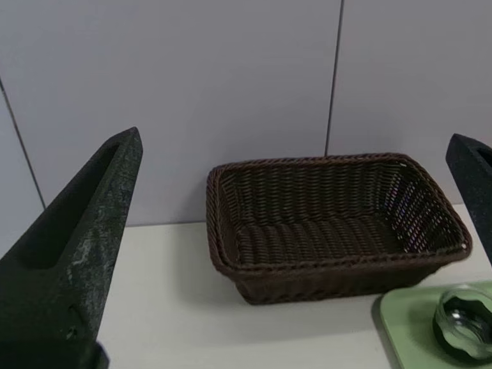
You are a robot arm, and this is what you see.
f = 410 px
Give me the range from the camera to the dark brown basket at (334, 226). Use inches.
24
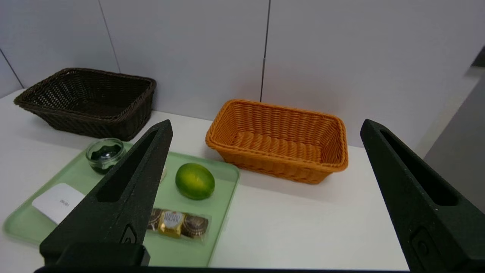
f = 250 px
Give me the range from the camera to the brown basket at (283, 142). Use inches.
25
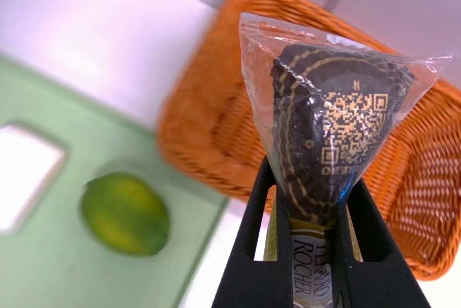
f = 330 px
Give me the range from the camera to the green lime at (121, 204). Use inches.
11
